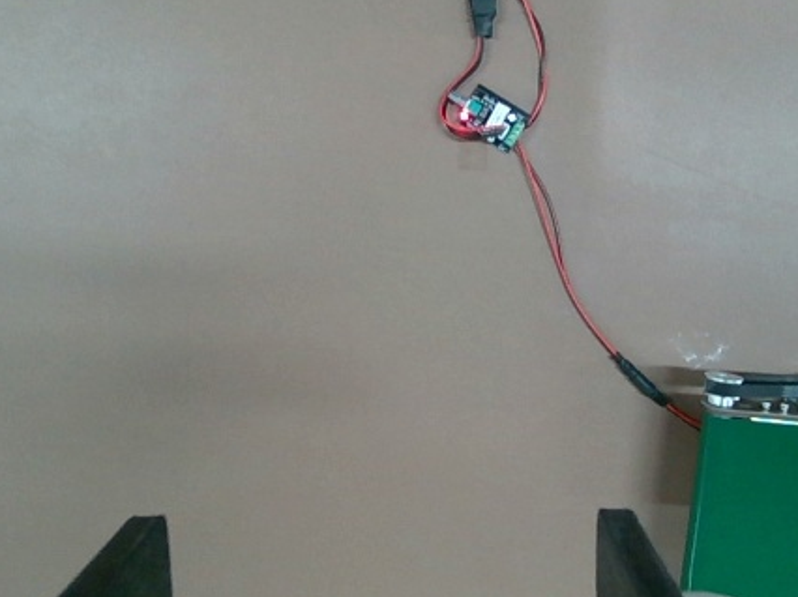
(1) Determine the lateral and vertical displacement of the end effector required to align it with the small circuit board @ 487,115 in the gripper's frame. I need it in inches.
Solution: 2.1 inches right, then 5.4 inches up
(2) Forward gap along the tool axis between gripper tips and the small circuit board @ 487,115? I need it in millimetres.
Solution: 418 millimetres
